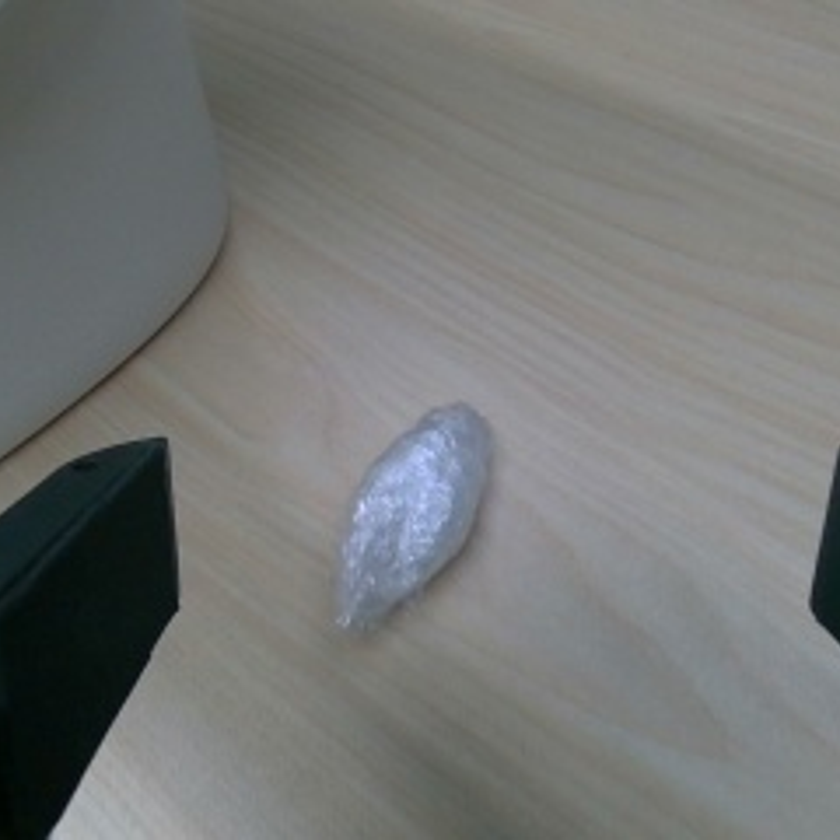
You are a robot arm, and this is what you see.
the crumpled plastic wad seen at (414, 516) breadth - 0.025 m.
the crumpled plastic wad seen at (414, 516) length estimate - 0.057 m.
